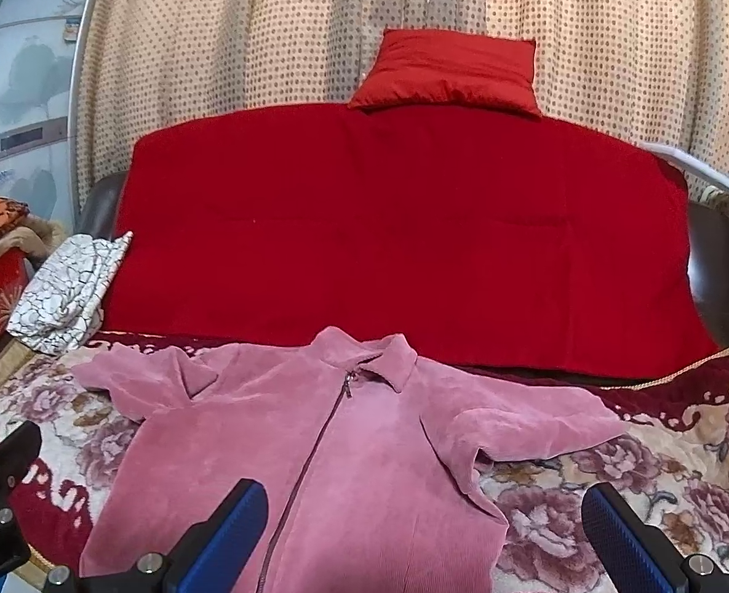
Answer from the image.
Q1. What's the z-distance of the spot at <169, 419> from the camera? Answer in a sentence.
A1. Measured from the camera, the spot at <169, 419> is 38.7 centimeters away.

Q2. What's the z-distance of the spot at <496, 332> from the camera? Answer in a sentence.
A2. Measured from the camera, the spot at <496, 332> is 59.0 centimeters away.

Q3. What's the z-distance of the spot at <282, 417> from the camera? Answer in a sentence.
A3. Measured from the camera, the spot at <282, 417> is 42.9 centimeters away.

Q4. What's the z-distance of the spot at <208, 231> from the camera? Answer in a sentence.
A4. Measured from the camera, the spot at <208, 231> is 74.7 centimeters away.

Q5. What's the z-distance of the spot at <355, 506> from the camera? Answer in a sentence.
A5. Measured from the camera, the spot at <355, 506> is 30.4 centimeters away.

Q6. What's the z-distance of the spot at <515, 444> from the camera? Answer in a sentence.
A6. Measured from the camera, the spot at <515, 444> is 32.2 centimeters away.

